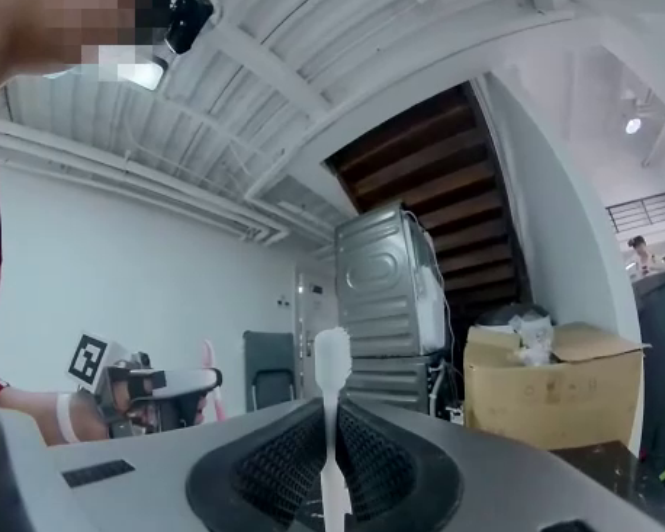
**Guess how far pixel (299, 381) is from the lens. Roughly is fine.**
roughly 2.3m

**distance from camera to pixel (397, 256)? Roughly is fine.**
roughly 1.1m

**Check whether pixel (202, 233) lies at a greater depth than pixel (366, 316).**
yes

**What's the camera depth reading for pixel (273, 356)? Roughly is fine.**
roughly 2.2m

**Give me the range from the camera to pixel (314, 313). Roughly is fine.**
roughly 3.0m

**Camera-to-pixel (465, 361) range? Roughly is fine.**
roughly 0.7m

